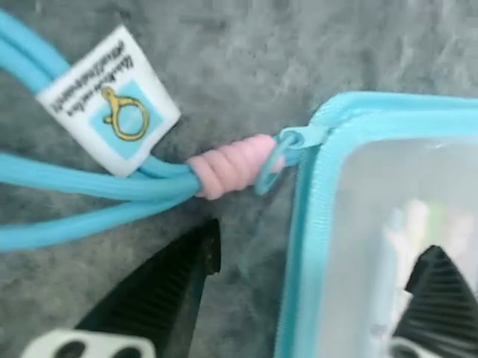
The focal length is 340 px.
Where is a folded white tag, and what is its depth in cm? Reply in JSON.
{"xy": [110, 101], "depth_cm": 9.1}
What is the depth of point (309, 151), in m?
0.127
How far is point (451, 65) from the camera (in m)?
0.158
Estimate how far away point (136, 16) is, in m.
0.091
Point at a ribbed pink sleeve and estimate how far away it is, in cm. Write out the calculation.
Position in the image: (232, 166)
Edge pixels: (227, 144), (243, 189)
Size in the image = sqrt((243 - 227)^2 + (189 - 144)^2) = 48 px
Real size ≈ 1.7 cm
Depth = focal length * real size / size in the image = 340 * 1.7 / 48 = 12.0 cm
